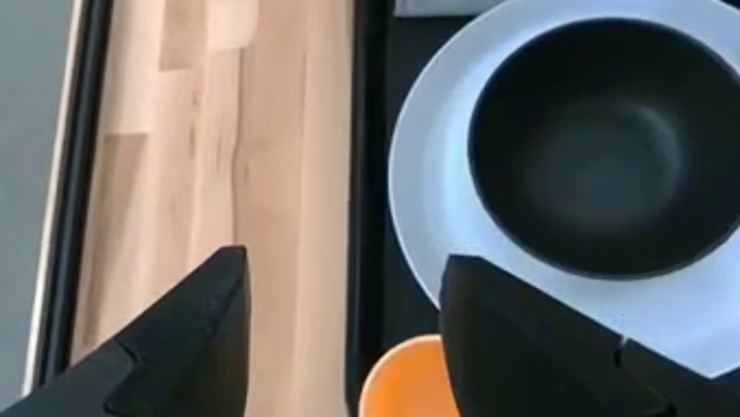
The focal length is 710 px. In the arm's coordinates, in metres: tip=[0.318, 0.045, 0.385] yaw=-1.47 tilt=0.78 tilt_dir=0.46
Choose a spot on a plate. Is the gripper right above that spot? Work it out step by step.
Plate: pixel (714, 311)
Spot straight below the gripper: (502, 396)
Error right in the image ~ 0.129 m
Error up in the image ~ 0.045 m
Image right, in the arm's axes = (cos(yaw), sin(yaw)) = (cos(-1.47), sin(-1.47)) = (0.101, -0.995)
Image up, in the arm's axes = (-sin(yaw), cos(yaw)) = (0.995, 0.101)
Move = error right * image right + error up * image up = 0.129 * (0.101, -0.995) + 0.045 * (0.995, 0.101) = (0.058, -0.124) m
Target = tip + move = (0.318, 0.045) + (0.058, -0.124) = (0.376, -0.079) m
Distance to move = sqrt(0.058**2 + (-0.124)**2) = 0.137 m
Lined up (within 0.02 m)? 0.137 >= 0.02, so no
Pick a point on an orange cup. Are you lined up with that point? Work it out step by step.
Orange cup: pixel (409, 413)
Spot straight below the gripper: (502, 396)
Error right in the image ~ -0.047 m
Error up in the image ~ -0.011 m
Image right, in the arm's axes = (cos(yaw), sin(yaw)) = (cos(-1.47), sin(-1.47)) = (0.101, -0.995)
Image up, in the arm's axes = (-sin(yaw), cos(yaw)) = (0.995, 0.101)
Move = error right * image right + error up * image up = -0.047 * (0.101, -0.995) + (-0.011) * (0.995, 0.101) = (-0.016, 0.046) m
Target = tip + move = (0.318, 0.045) + (-0.016, 0.046) = (0.302, 0.091) m
Distance to move = sqrt((-0.016)**2 + 0.046**2) = 0.049 m
Lined up (within 0.02 m)? 0.049 >= 0.02, so no
